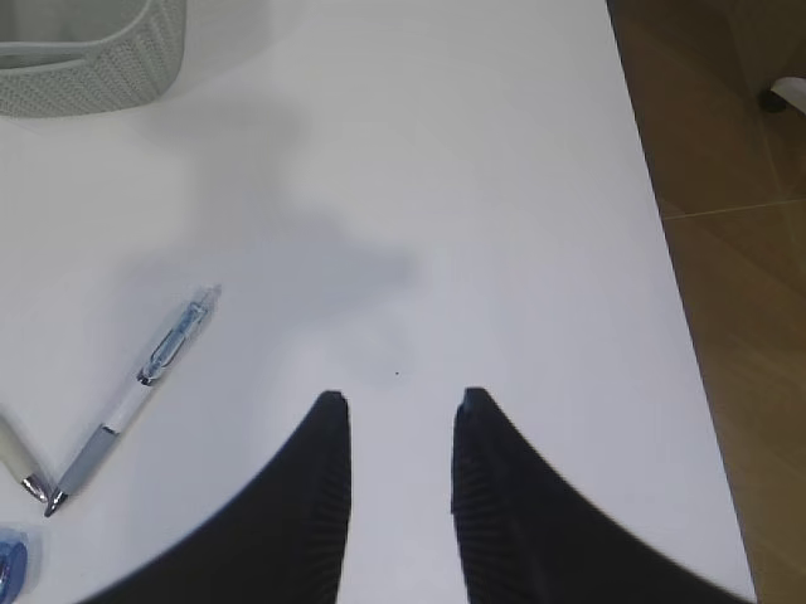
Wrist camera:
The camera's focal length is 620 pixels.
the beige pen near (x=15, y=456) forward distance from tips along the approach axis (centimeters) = 17.6
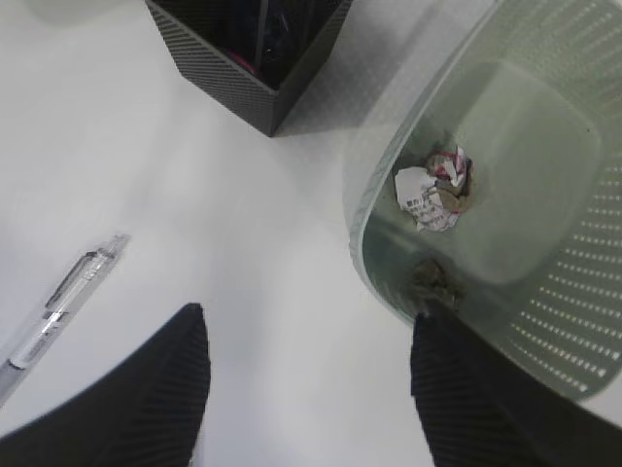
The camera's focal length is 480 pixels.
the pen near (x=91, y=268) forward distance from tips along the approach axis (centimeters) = 15.5
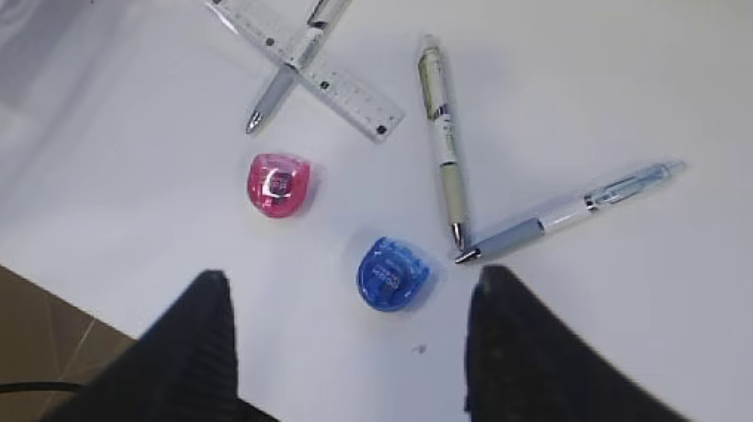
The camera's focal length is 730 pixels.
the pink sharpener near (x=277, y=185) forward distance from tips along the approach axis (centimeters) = 30.7
